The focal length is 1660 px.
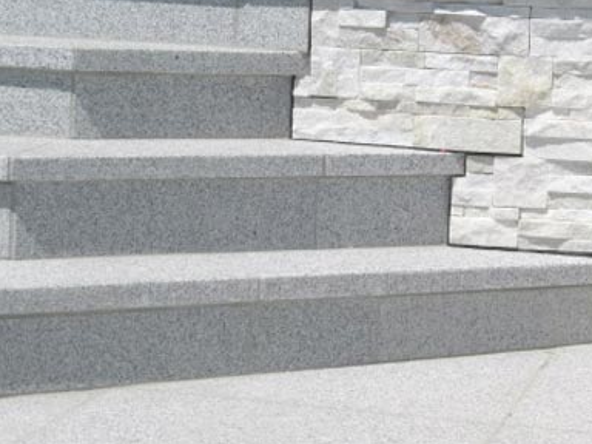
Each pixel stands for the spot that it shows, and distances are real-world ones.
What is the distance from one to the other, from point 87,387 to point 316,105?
1.49m

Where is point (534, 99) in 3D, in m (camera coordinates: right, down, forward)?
(0.83, -0.43, 5.79)

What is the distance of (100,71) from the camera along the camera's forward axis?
18.7ft

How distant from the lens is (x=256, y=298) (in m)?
5.22

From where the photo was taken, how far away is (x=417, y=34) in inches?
230

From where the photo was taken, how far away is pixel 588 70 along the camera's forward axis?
5.71m

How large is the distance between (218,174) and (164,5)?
3.10ft

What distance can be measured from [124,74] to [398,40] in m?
0.97

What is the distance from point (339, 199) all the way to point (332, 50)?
1.93 ft

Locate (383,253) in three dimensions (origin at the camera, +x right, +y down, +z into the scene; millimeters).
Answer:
(299, 109, 5713)

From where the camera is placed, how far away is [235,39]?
610cm

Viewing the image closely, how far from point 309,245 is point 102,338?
0.93 meters

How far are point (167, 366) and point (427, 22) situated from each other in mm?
1569

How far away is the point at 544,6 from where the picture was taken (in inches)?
225

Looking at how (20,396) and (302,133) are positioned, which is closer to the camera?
(20,396)

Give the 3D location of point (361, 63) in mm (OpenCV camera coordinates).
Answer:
(234, -566, 5947)

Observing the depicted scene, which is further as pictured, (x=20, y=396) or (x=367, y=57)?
(x=367, y=57)

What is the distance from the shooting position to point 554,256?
5.82 metres

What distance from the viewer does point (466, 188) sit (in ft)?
19.4

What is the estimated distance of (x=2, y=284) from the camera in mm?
4900
